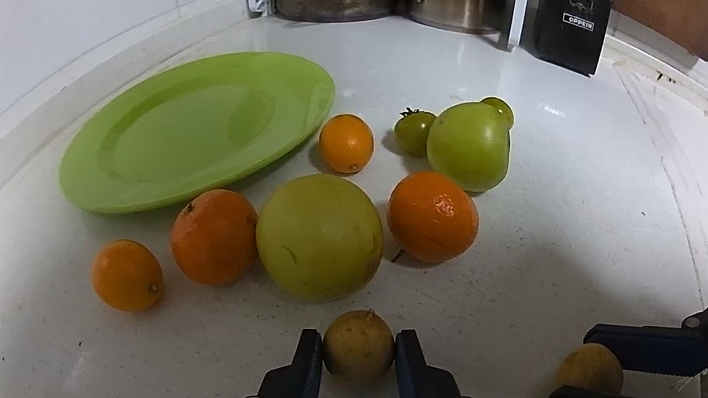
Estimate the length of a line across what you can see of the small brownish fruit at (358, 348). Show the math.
Actual size ≈ 2.6 cm
Edge pixels: (358, 310), (358, 386)
Size in the image = 386 − 310 = 76 px
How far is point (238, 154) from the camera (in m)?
0.198
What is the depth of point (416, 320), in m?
0.144
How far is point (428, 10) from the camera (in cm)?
40.7
